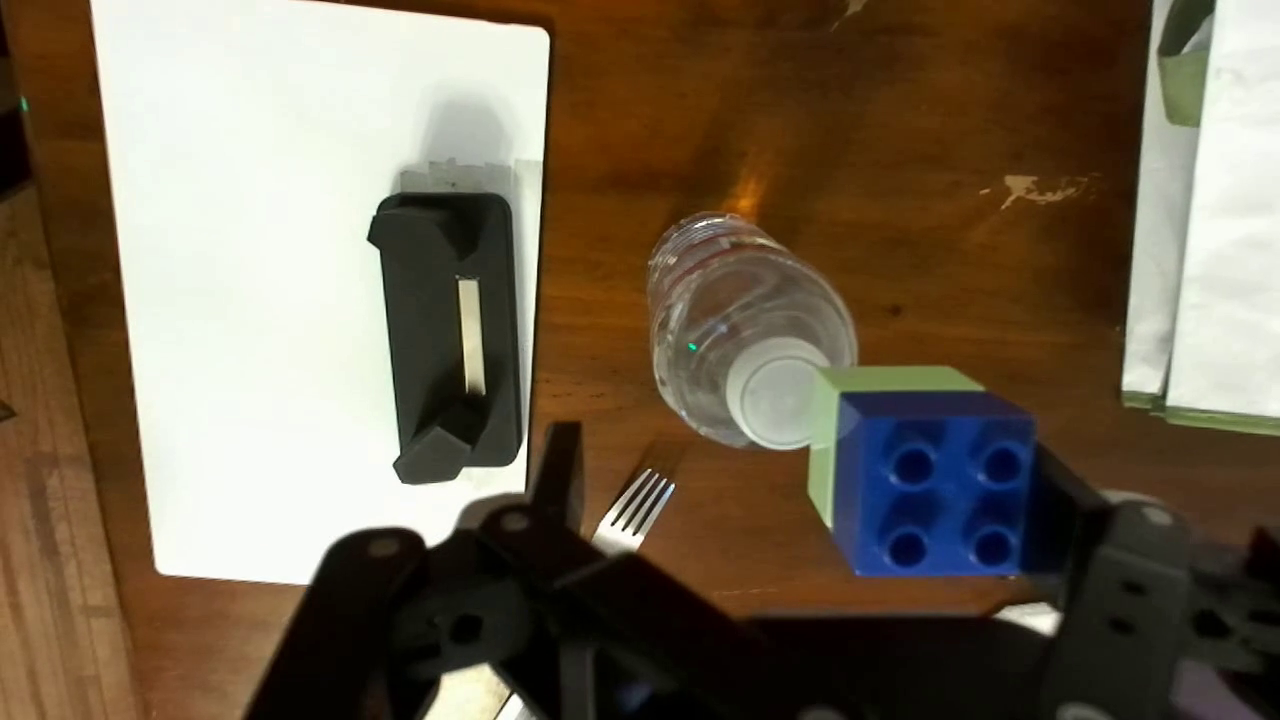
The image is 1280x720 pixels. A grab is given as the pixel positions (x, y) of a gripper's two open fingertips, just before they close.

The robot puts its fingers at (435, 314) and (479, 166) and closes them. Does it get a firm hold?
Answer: Yes

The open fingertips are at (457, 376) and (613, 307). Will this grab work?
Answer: No

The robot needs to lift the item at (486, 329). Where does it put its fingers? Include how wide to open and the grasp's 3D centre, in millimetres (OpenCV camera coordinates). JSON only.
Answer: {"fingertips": [[375, 331], [540, 330]], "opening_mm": 83, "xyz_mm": [-94, -17, 372]}

